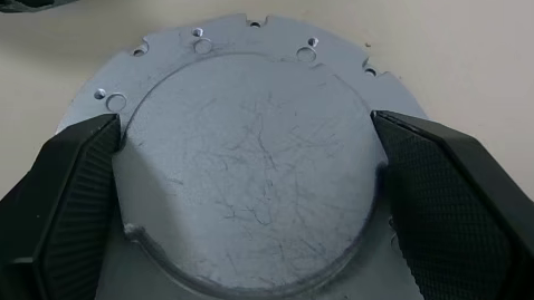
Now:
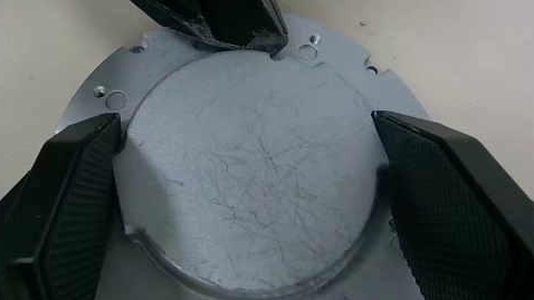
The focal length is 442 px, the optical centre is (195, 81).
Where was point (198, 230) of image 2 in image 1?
moved
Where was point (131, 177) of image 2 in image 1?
moved
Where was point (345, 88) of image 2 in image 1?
moved
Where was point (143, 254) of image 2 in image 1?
moved
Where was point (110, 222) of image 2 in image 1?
on the gripper
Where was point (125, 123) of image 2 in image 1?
moved
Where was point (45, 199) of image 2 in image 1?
on the gripper
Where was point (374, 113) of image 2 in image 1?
on the gripper
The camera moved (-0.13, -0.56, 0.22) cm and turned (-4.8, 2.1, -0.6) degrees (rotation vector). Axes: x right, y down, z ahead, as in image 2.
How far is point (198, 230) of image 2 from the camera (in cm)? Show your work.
In image 1: it moved, so can't triangulate
Depth: about 8.6 cm
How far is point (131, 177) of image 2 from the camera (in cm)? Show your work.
In image 1: it moved, so can't triangulate
Depth: about 9.1 cm
